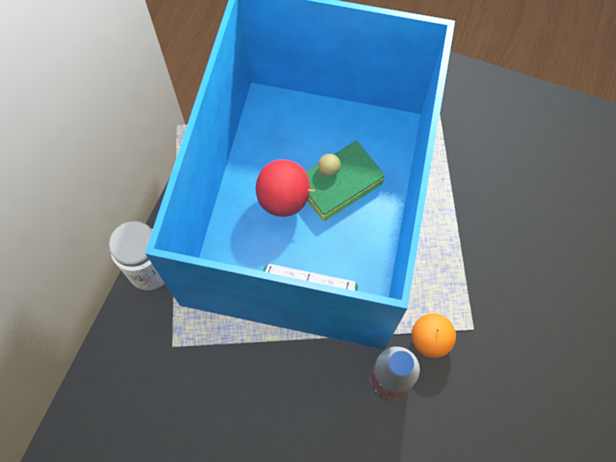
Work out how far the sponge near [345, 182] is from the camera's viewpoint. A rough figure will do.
97 centimetres
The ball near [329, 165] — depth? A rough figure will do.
95 centimetres
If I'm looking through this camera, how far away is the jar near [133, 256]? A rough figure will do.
84 centimetres
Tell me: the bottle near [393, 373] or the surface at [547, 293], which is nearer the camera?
The bottle near [393, 373]
